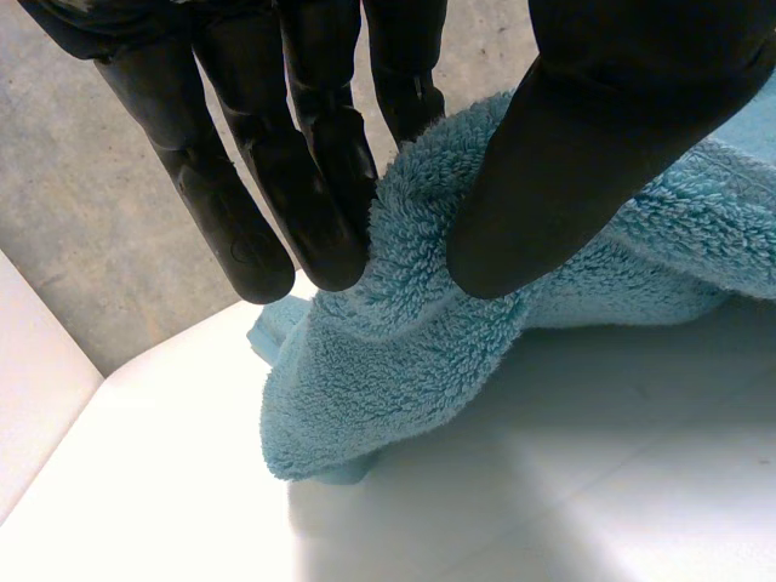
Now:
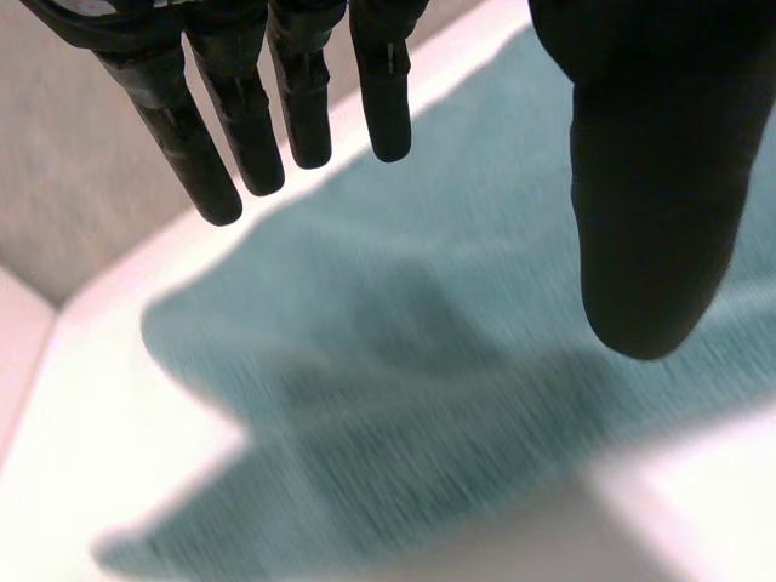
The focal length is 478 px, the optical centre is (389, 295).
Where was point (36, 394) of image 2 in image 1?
[49, 469]
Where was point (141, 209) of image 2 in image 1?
[206, 287]
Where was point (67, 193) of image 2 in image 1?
[141, 263]
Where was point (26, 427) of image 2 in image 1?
[23, 508]
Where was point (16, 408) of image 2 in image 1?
[23, 481]
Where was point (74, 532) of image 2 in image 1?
out of view
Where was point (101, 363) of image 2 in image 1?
[122, 445]
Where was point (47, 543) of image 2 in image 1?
out of view
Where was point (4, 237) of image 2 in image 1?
[73, 297]
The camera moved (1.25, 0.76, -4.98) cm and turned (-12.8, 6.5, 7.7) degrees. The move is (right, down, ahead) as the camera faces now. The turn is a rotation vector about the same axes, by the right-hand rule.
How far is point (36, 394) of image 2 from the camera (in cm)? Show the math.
Same point in image 1: (49, 469)
Lens distortion: small
Corrected for the turn = (49, 469) rotated by (12.8, -6.5, -7.7) degrees = (8, 413)
Shift in x = 8 - 36 = -28 px
Pixels from centre = 8 - 389 = -381 px
Depth = (focal length * move right - pixels from centre * move ahead) / shift = (478 * 1.25 - (-381) * (-4.98)) / (-28) = (597.5 - 1897.38) / (-28) = -1299.88 / (-28) = 46.4 cm
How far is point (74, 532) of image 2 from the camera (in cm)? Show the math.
Same point in image 1: out of view, so can't triangulate
Depth ~ 28.1 cm
